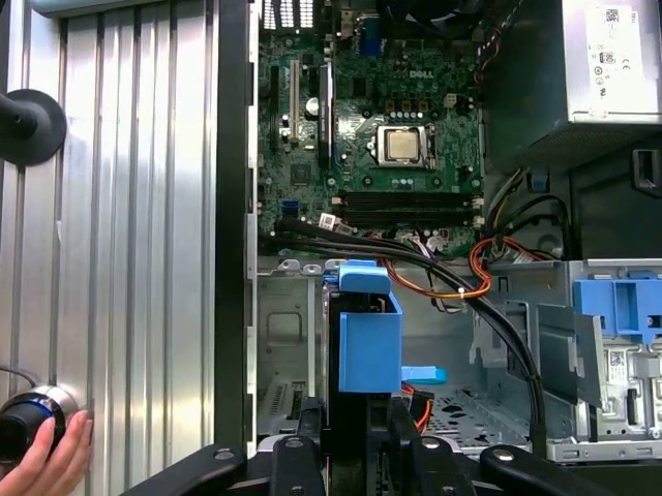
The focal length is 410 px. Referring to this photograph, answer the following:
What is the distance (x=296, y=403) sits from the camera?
0.357 metres

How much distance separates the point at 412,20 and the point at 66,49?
0.377 m

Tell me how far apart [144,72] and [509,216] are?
0.427m

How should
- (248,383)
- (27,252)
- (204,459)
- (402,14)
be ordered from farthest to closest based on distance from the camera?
(27,252) > (402,14) > (248,383) > (204,459)

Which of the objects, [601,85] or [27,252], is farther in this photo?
[27,252]

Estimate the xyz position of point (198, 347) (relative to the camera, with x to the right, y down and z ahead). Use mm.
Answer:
(-140, 100, 428)

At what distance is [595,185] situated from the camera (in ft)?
1.362

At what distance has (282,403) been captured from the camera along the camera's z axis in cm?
35.3

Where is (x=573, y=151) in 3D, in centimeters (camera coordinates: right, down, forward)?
(22.3, -9.3, 37.3)

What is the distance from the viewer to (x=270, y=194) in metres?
0.428

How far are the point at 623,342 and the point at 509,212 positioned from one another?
0.627 feet

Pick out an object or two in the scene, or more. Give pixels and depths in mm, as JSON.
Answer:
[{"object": "round knob", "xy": [26, 424], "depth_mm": 377}]

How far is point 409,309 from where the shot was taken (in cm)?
44.7

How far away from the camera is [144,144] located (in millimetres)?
444

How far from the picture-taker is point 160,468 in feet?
1.383

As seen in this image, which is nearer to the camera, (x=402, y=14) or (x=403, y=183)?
(x=402, y=14)

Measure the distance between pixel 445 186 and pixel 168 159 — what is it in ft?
0.991

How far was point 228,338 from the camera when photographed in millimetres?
264
